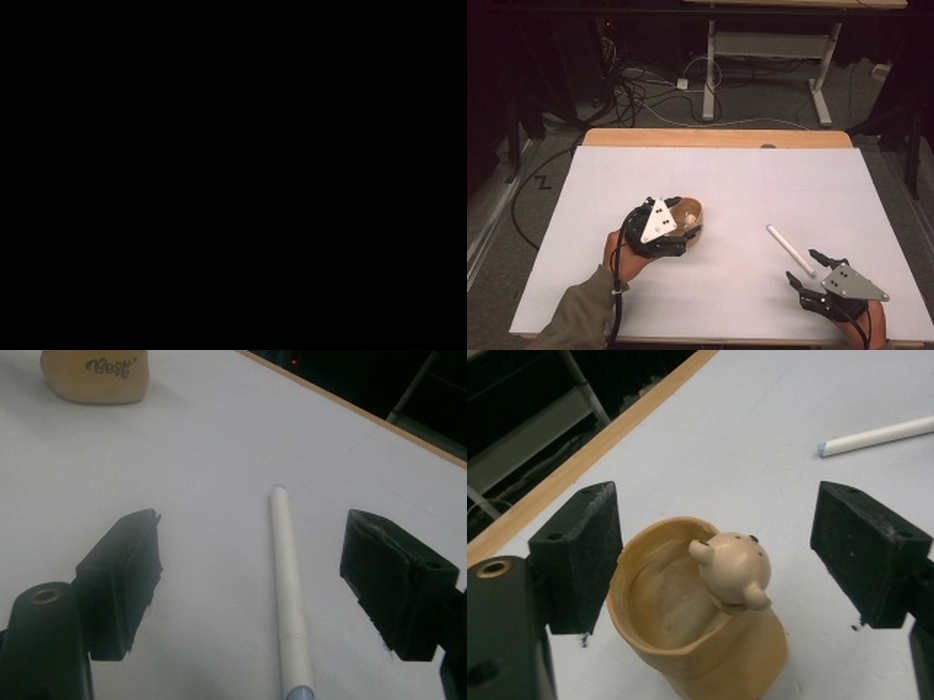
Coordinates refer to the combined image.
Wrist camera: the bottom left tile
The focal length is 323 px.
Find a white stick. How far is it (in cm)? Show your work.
Position in the image: (288, 589)
Edges: (277, 594), (302, 592)
Size in the image = √((302 − 277)² + (594 − 592)²) = 25 px
Actual size ≈ 1.3 cm
Distance = focal length × actual size / size in the image = 323 × 1.3 / 25 = 16.8 cm
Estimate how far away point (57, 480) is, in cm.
19.0
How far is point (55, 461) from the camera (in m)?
0.201
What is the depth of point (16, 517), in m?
0.163
